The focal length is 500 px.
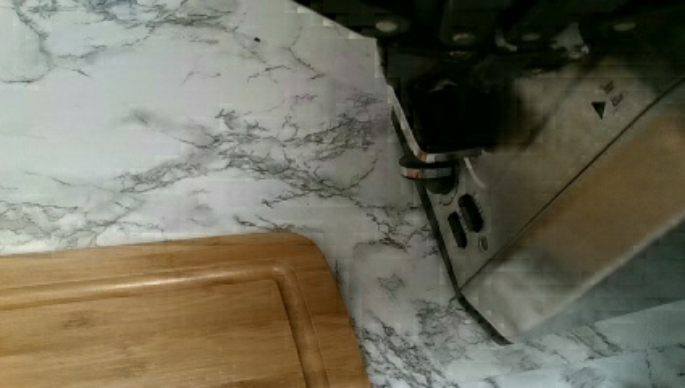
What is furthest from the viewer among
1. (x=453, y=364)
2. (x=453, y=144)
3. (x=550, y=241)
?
(x=453, y=364)

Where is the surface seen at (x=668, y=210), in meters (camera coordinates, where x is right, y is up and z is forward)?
(0.082, -0.006, 0.129)

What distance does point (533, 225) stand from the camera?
17.0 centimetres

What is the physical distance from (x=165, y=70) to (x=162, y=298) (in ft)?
0.496

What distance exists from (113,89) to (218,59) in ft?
0.210

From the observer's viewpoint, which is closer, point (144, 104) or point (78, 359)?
point (78, 359)

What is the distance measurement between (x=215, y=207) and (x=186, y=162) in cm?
3.3

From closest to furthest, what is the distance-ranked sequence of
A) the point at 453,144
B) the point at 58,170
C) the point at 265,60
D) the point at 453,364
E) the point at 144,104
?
the point at 453,144
the point at 453,364
the point at 58,170
the point at 144,104
the point at 265,60

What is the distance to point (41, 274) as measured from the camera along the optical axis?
0.695 feet

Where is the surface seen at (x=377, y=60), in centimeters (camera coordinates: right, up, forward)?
(1.8, 8.6, 33.3)

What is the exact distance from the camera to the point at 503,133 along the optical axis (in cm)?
17.6

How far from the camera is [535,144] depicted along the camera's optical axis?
0.160 metres

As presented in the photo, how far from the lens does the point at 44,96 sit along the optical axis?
11.06 inches

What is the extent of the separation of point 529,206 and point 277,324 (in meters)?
0.116

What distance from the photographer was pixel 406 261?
261 mm

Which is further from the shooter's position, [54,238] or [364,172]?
[364,172]

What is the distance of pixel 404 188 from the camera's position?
0.284 metres

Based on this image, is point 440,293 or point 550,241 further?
point 440,293

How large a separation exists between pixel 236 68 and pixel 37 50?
11.6 cm

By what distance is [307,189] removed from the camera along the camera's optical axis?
0.900 ft

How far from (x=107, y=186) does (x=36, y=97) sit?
7.4 cm

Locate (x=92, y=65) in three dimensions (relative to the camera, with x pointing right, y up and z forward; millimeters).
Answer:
(-153, 73, 297)

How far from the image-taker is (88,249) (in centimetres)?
22.0
